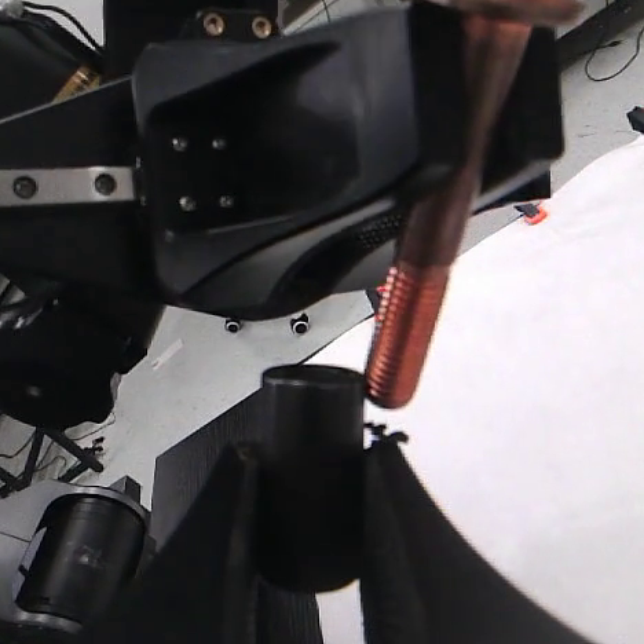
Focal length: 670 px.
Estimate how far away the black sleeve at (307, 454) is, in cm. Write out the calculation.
Real size ≈ 3.4 cm
Opposite edges: (304, 592), (309, 365)
Size in the image = √((309 - 304)² + (592 - 365)²) = 227 px
Depth = focal length × real size / size in the image = 670 × 3.4 / 227 = 10.0 cm
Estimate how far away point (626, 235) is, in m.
0.536
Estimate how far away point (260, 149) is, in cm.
12.5
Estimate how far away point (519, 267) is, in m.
0.584
